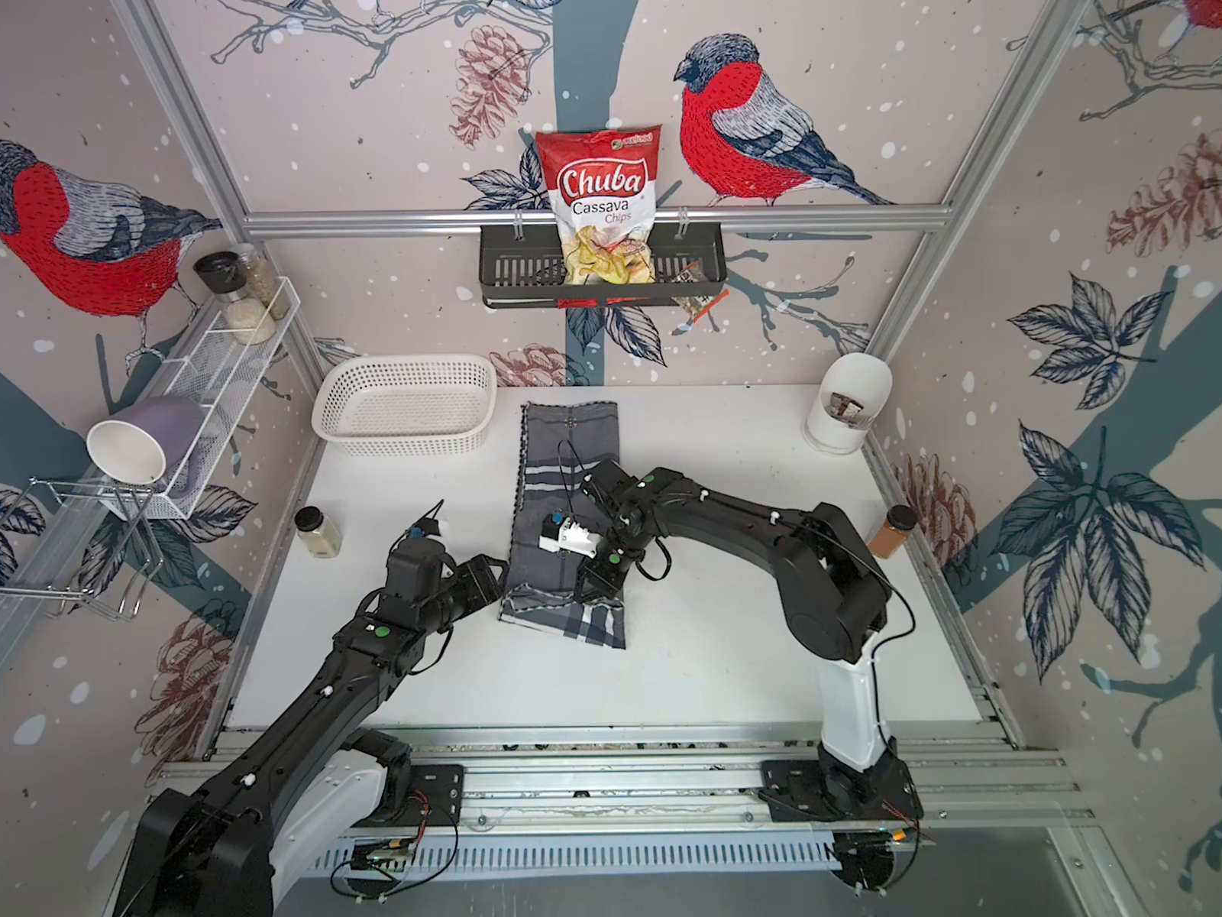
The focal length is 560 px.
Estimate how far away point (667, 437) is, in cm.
116.5
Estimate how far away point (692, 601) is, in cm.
93.4
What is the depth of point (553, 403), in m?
1.221
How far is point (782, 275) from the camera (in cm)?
109.5
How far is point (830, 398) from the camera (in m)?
1.083
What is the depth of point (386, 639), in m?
0.604
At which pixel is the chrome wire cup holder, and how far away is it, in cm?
(89, 548), 67.5 cm
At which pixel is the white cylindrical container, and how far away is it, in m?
(855, 387), 1.079 m
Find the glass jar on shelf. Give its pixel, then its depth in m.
(263, 283), 0.869 m
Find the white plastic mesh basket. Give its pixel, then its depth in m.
(408, 405), 1.221 m
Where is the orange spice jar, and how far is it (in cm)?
(896, 531), 91.7 cm
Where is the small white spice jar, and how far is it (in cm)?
(319, 535), 93.1 cm
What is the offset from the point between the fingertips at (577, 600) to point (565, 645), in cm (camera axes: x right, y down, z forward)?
-1.8, 7.2, 0.3
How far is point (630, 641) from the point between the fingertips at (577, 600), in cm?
11.1
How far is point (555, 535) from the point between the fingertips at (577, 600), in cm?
12.7
